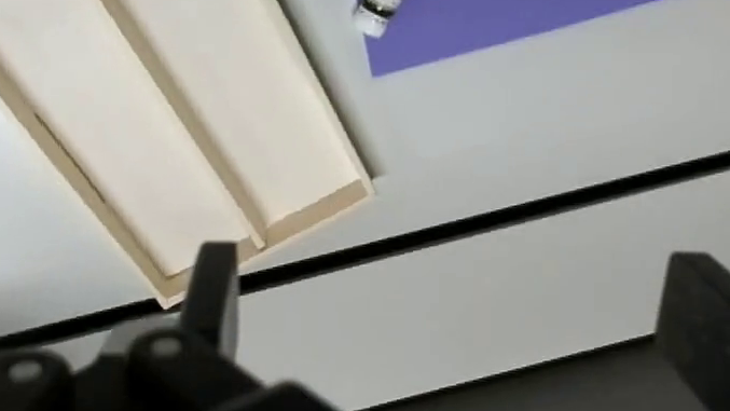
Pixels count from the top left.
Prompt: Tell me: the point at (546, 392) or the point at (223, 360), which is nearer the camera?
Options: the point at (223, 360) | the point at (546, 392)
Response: the point at (223, 360)

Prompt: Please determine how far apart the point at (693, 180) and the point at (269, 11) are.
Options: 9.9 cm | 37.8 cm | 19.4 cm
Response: 37.8 cm

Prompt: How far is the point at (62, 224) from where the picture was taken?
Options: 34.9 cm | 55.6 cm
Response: 55.6 cm

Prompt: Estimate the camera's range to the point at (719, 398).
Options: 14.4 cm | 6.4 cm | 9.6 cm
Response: 14.4 cm

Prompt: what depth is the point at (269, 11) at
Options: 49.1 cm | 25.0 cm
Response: 49.1 cm

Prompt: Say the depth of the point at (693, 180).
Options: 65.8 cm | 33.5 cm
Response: 65.8 cm

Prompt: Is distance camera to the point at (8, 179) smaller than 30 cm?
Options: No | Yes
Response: No

